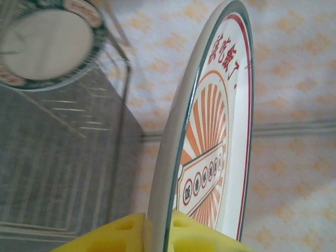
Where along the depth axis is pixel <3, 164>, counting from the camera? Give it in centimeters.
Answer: Roughly 38.9cm.
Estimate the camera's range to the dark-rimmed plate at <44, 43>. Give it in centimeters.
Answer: Roughly 35.4cm.
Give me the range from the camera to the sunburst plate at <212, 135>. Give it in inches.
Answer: Roughly 6.0in.
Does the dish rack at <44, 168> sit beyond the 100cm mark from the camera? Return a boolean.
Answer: False
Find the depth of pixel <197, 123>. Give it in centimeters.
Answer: Roughly 12.6cm.
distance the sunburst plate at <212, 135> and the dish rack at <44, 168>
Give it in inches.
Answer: Roughly 16.5in.
